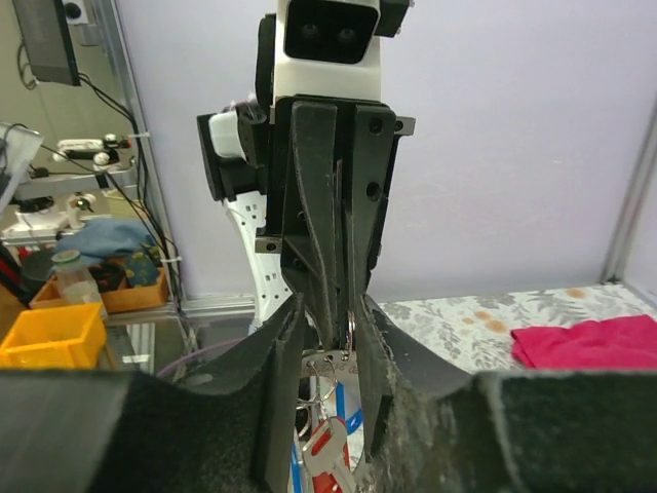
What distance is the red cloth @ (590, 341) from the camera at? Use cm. Somewhere near 69.4 cm.
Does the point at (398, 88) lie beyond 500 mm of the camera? yes
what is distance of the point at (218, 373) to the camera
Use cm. It's roughly 7.6 cm from the lens.
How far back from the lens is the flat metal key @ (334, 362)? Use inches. I'd estimate 7.0 in.
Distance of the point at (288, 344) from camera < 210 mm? yes
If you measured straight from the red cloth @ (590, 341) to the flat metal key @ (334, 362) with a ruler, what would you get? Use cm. That's roughly 69.4 cm.
